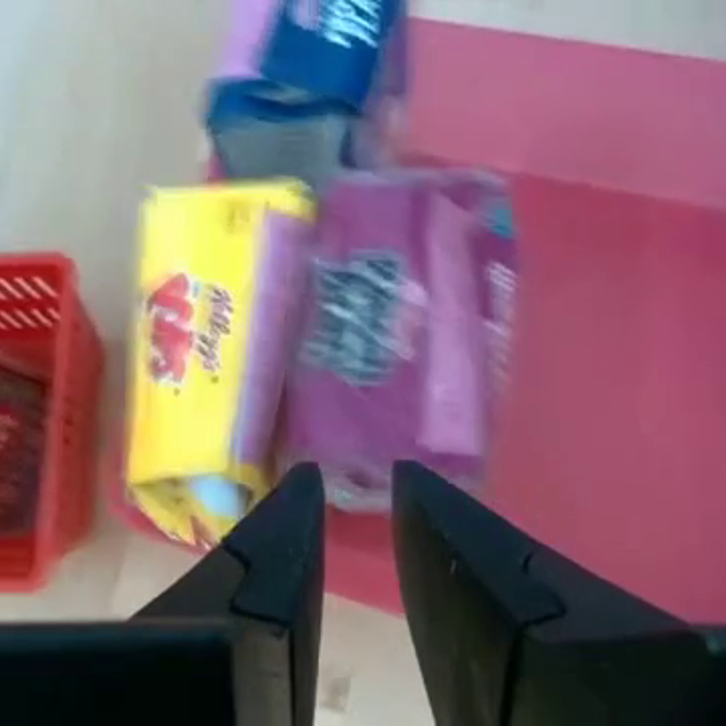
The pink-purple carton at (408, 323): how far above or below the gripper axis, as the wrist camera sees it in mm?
up by 18 mm

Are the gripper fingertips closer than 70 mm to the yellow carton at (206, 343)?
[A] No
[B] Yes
[B]

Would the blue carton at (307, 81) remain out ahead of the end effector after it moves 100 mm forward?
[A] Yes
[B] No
[B]

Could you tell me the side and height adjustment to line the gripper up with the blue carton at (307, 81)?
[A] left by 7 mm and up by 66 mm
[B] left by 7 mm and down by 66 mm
[A]

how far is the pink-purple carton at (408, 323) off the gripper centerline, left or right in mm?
right by 14 mm

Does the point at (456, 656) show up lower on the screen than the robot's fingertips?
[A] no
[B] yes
[B]

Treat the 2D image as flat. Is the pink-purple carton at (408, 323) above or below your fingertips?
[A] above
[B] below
[A]

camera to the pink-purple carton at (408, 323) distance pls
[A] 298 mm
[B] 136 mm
[B]

